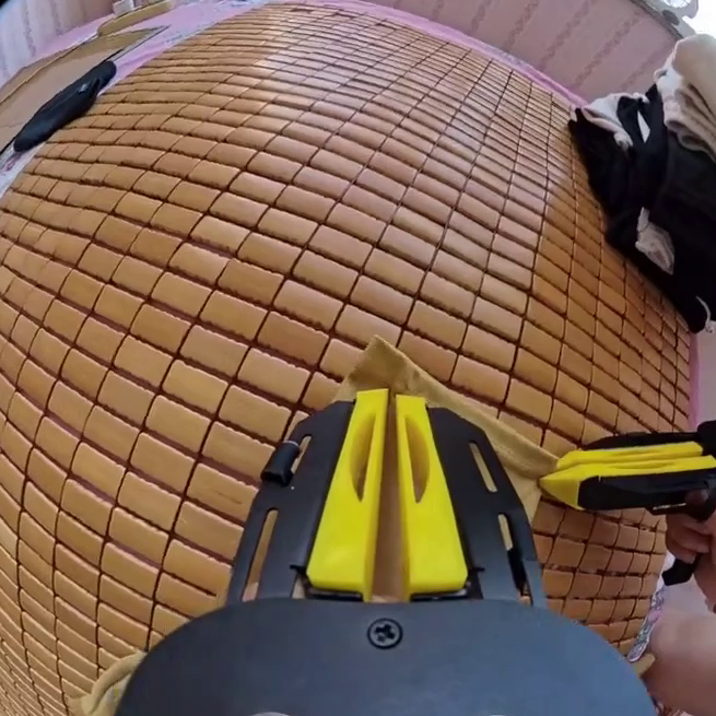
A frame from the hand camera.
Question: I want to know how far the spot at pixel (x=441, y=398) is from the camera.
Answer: roughly 0.190 m

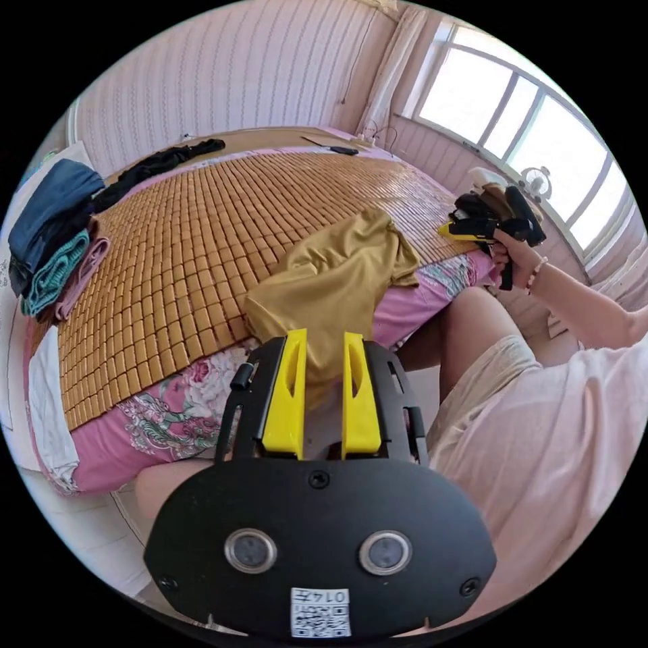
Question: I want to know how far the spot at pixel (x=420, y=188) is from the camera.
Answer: roughly 0.729 m

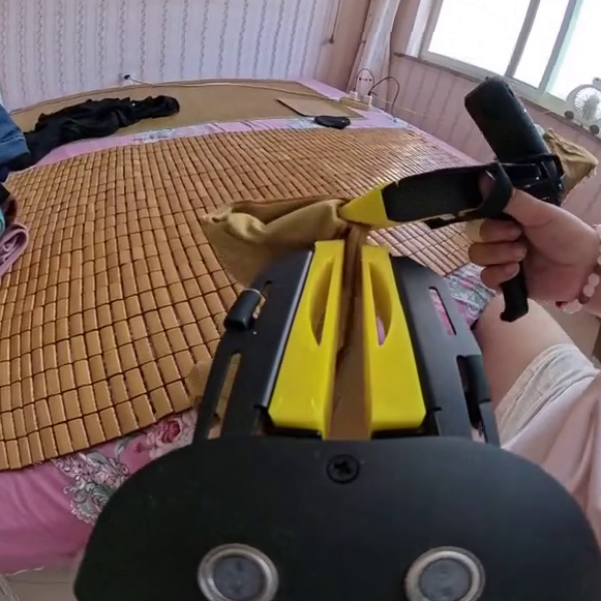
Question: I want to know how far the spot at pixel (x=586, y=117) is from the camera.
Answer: roughly 0.839 m

